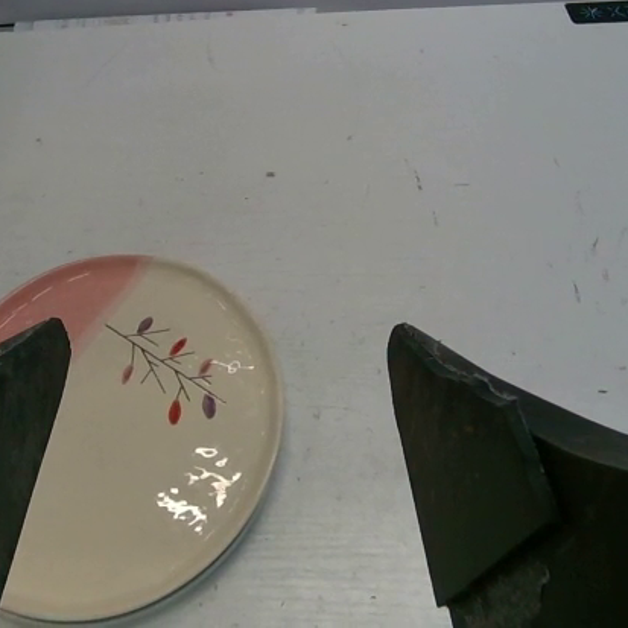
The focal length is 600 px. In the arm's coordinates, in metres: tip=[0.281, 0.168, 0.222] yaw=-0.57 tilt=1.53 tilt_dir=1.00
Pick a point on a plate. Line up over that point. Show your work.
Plate: at (157, 464)
Going straight down, the gripper lands at: (285, 538)
Gap right in the picture ≈ -0.068 m
Gap up in the picture ≈ 0.035 m
Picture right, in the arm's axes = (cos(yaw), sin(yaw)) = (cos(-0.57), sin(-0.57)) = (0.842, -0.540)
Picture up, in the arm's axes = (-sin(yaw), cos(yaw)) = (0.540, 0.842)
Move = gap right × picture right + gap up × picture up = -0.068 × (0.842, -0.540) + 0.035 × (0.540, 0.842) = (-0.038, 0.066) m
Target = tip + move = (0.281, 0.168) + (-0.038, 0.066) = (0.243, 0.234) m
Length of the move = √((-0.038)² + 0.066²) = 0.076 m
Lined up before the move (within 0.02 m)? 0.076 ≥ 0.02, so no
